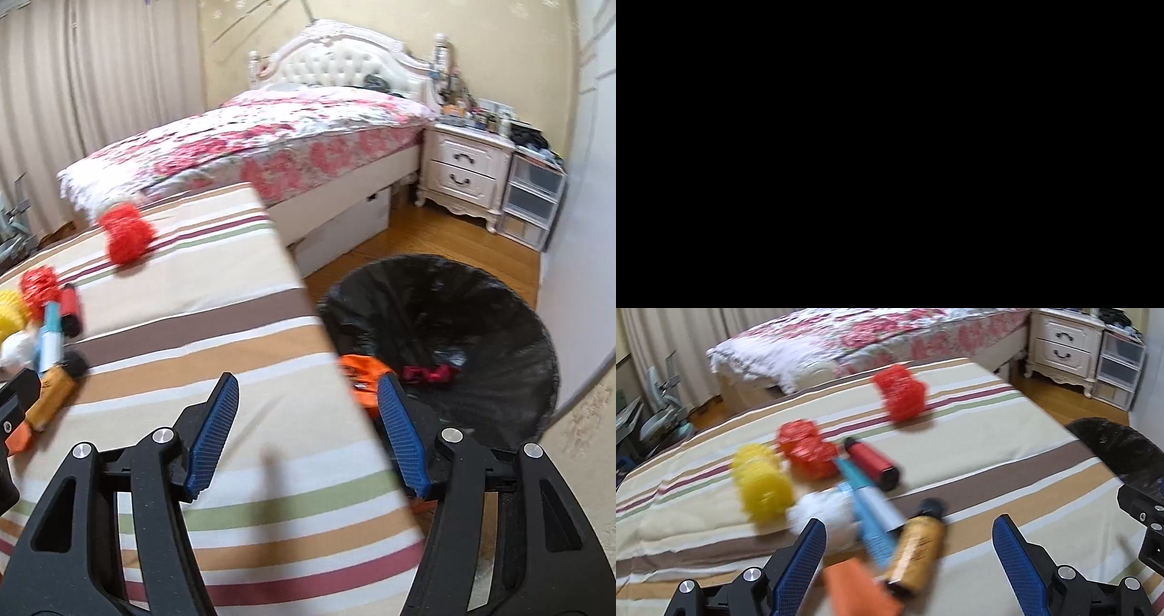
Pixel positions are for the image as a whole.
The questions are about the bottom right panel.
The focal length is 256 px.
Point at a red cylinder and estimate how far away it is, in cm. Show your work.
Pixel: (872, 463)
Edges: (863, 471), (880, 452)
Span in pixels = √((880 - 863)² + (471 - 452)²) = 25 px
Actual span ≈ 2.2 cm
Distance from the camera = focal length × actual span / span in pixels = 256 × 2.2 / 25 = 22.5 cm
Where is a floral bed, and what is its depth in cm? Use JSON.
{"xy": [905, 321], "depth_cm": 74.5}
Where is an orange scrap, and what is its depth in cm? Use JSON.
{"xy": [863, 600], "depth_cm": 13.3}
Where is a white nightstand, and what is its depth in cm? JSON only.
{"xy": [1064, 347], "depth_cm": 139.5}
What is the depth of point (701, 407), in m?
2.021
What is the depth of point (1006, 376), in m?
1.485
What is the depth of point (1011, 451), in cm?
23.2
